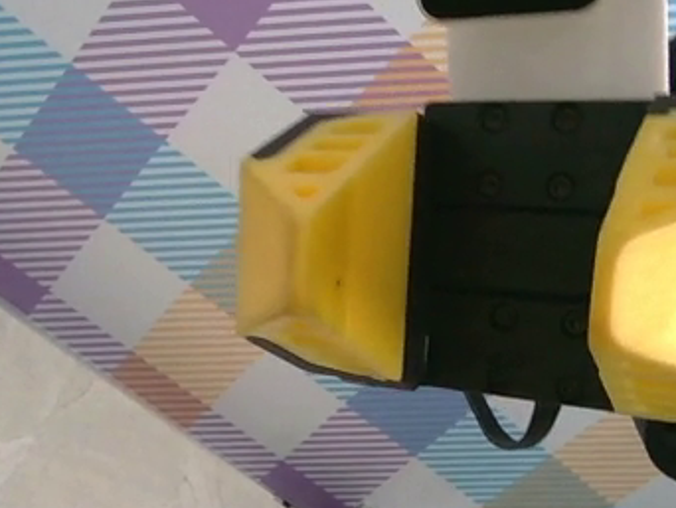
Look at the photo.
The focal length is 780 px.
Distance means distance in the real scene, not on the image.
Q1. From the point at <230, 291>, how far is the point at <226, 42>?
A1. Straight line: 20.1 centimeters.

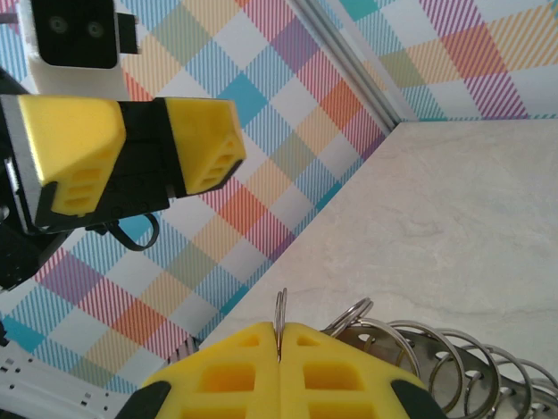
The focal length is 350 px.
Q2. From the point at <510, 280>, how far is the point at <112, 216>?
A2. Straight line: 42.7 centimeters.

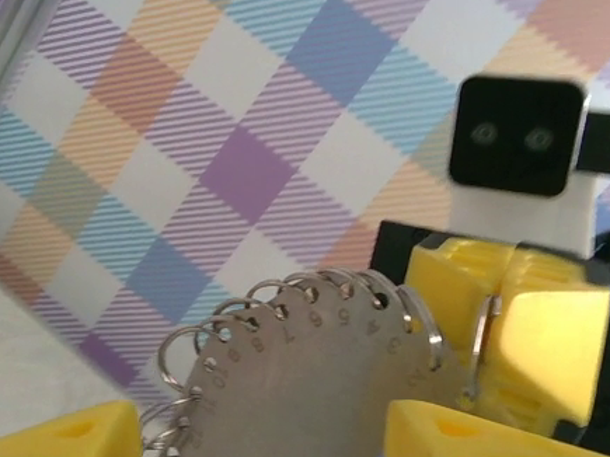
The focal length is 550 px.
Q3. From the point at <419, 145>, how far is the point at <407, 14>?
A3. Straight line: 13.7 centimeters.

